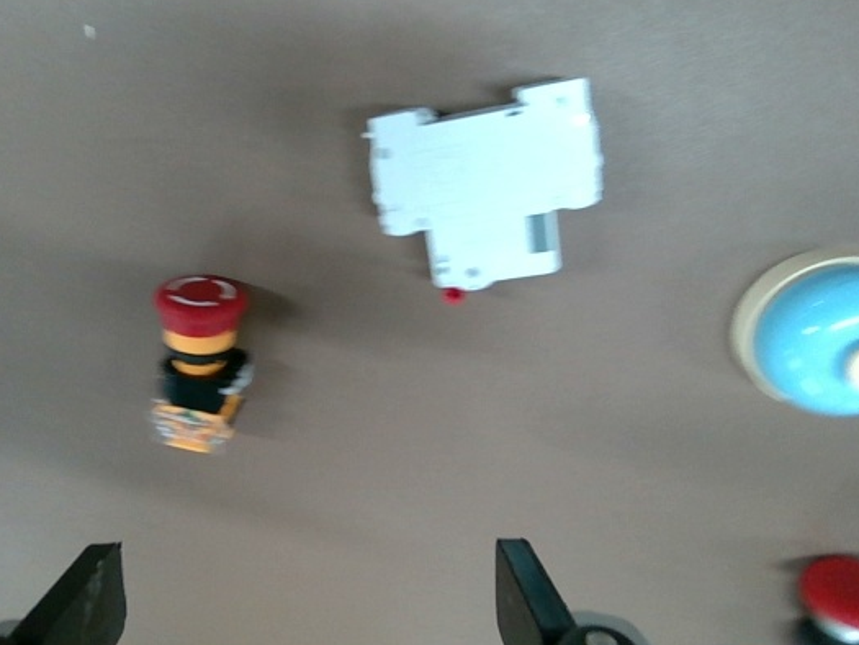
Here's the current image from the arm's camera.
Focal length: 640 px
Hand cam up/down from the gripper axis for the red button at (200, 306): up
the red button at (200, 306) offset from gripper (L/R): left by 51 millimeters
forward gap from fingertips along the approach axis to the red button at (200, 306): 109 millimeters
